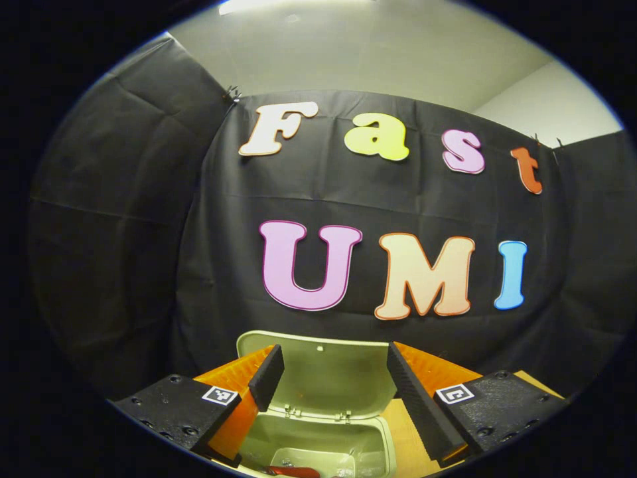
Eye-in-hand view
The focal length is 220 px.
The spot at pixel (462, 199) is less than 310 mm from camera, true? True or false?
false
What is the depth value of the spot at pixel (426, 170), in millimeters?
594 mm
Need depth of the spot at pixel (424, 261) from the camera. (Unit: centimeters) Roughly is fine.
55 cm
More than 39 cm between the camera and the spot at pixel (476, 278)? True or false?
true
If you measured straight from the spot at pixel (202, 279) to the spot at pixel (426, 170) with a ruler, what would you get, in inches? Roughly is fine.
34 in
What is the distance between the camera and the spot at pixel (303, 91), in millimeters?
694 mm
